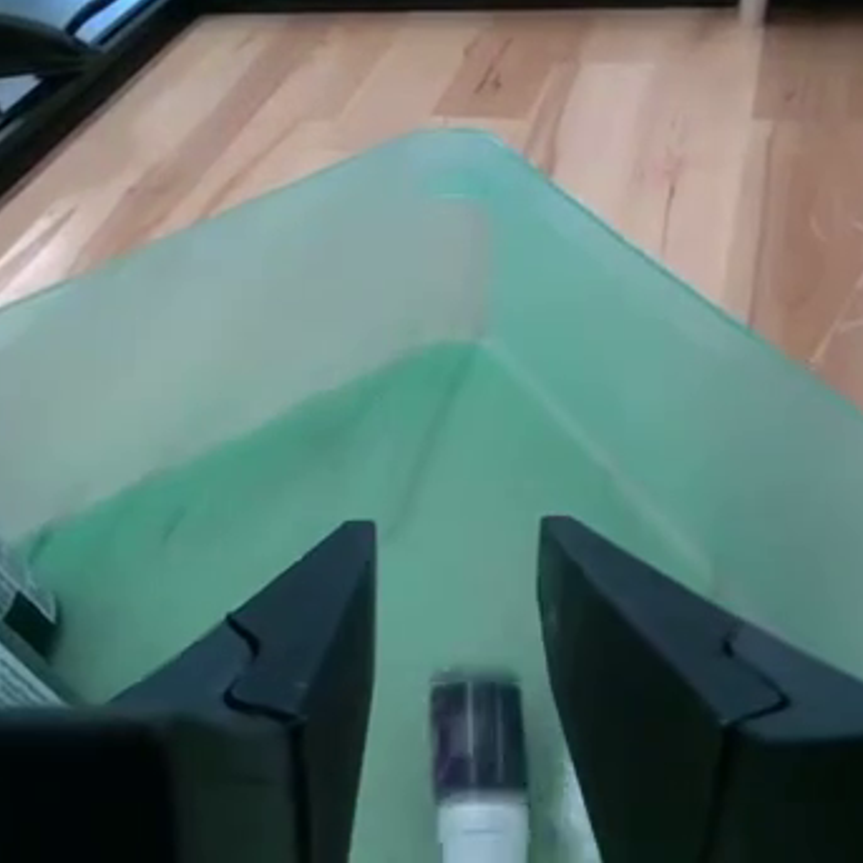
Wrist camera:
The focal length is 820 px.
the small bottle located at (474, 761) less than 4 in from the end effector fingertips Yes.
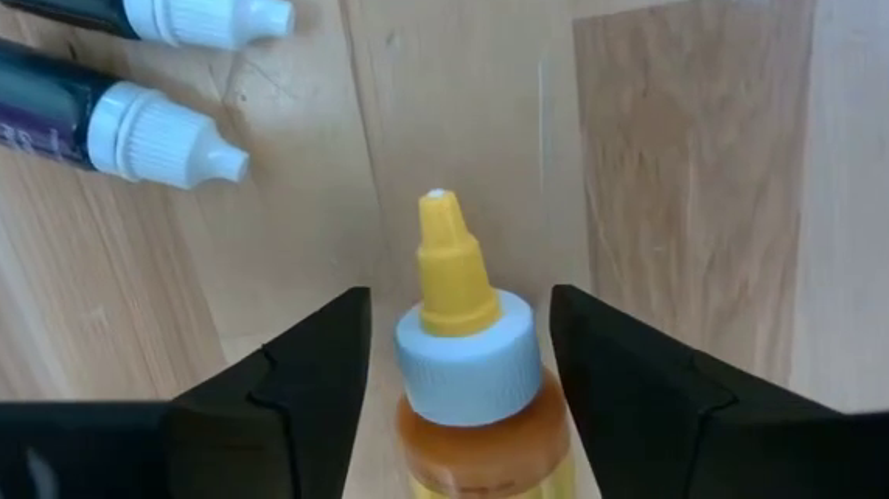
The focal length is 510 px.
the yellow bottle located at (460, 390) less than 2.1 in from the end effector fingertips Yes.
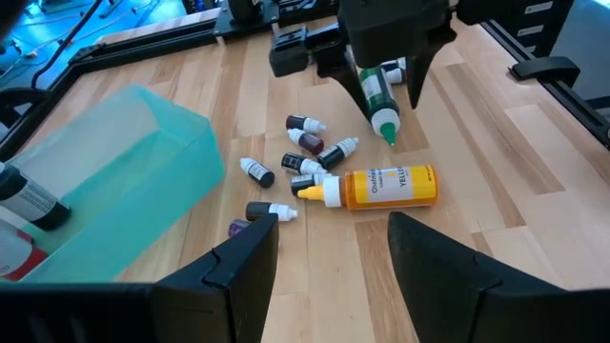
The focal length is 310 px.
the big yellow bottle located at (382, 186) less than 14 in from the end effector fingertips Yes.
